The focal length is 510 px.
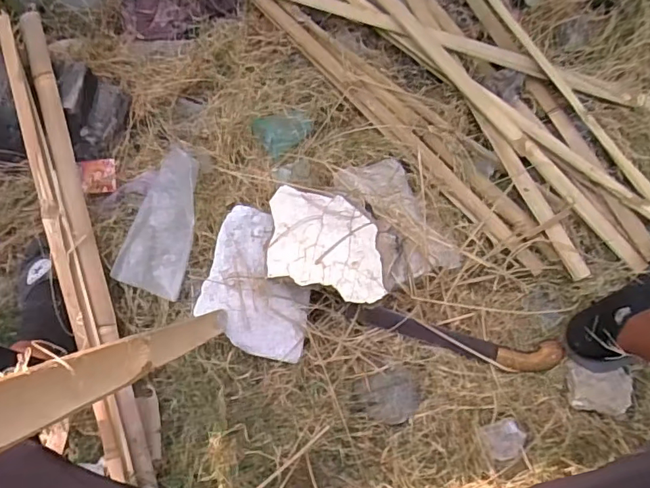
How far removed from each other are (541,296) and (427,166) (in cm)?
26.5

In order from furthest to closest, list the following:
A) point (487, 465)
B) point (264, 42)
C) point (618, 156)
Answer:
point (264, 42) > point (618, 156) > point (487, 465)

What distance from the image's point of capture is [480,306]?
0.769 m

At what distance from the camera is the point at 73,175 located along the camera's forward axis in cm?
73.9

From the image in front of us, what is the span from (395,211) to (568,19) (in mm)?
545

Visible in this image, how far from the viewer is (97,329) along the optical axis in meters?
0.698

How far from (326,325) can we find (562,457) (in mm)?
349

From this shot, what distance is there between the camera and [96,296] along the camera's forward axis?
2.329ft

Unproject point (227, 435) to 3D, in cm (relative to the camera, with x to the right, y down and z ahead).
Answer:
(-13.3, 26.0, 69.0)

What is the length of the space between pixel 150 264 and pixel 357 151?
1.161 feet

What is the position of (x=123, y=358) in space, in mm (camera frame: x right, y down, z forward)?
(-136, 77, 344)

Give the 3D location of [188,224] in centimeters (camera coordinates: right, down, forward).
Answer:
(-20.4, -2.9, 75.9)

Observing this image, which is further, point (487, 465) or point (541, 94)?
point (541, 94)

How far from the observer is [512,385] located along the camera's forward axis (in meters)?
0.730

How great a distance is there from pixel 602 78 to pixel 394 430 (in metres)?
0.698

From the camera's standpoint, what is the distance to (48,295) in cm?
68.6

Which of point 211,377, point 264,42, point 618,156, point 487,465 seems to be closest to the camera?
point 487,465

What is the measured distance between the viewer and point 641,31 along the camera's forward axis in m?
0.869

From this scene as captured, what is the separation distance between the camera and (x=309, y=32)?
0.904m

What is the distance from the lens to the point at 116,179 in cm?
81.7

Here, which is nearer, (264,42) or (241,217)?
(241,217)

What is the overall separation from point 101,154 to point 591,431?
83.9cm
